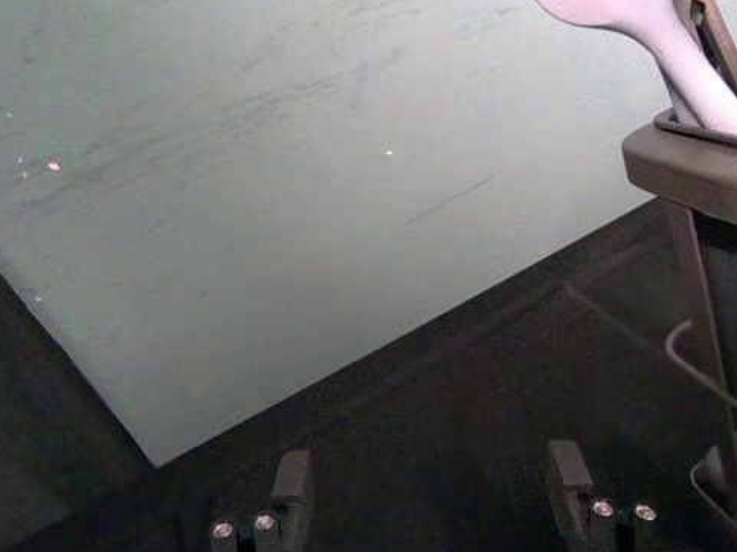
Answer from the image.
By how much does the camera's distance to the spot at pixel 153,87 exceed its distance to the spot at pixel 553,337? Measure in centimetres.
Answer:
22.9 cm
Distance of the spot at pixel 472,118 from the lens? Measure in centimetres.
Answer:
70.4 cm
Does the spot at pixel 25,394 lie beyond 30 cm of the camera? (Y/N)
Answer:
Y
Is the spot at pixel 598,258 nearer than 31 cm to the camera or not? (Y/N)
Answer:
N
